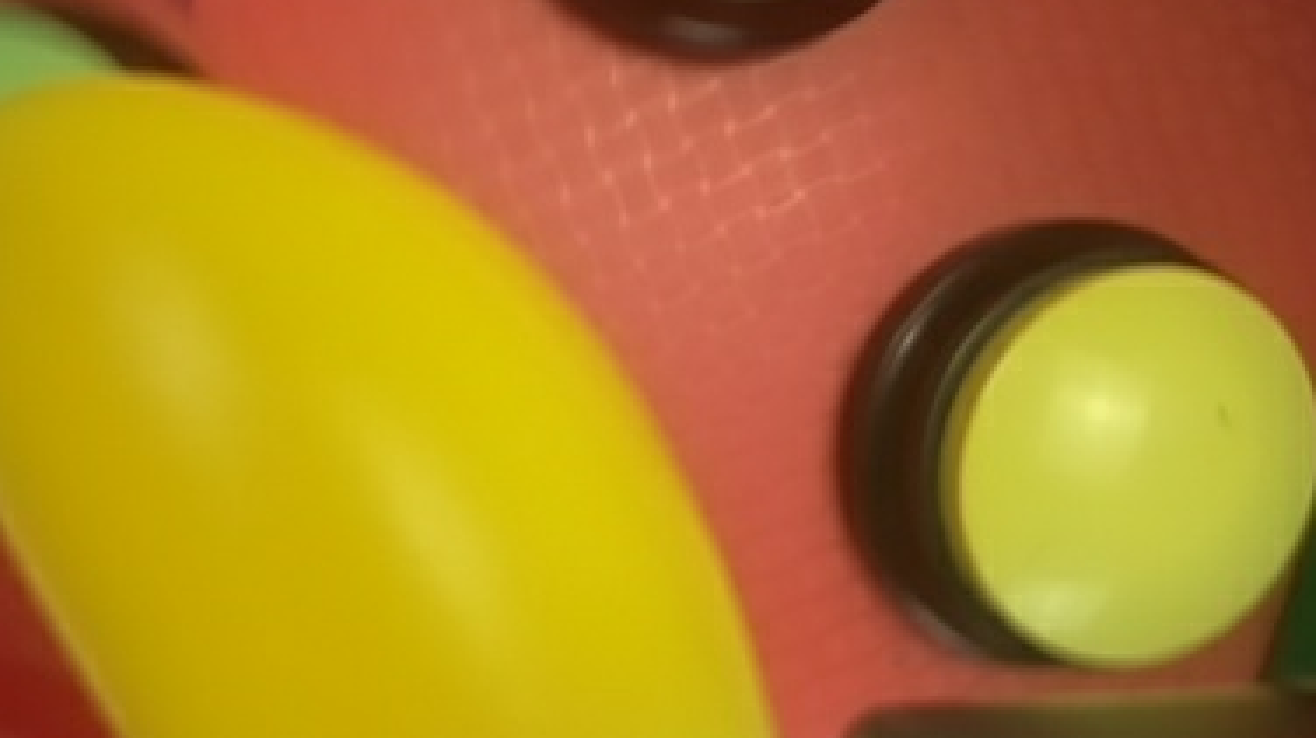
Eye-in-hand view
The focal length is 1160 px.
Edge to edge, the yellow button at [1128, 480] spans 67 mm.
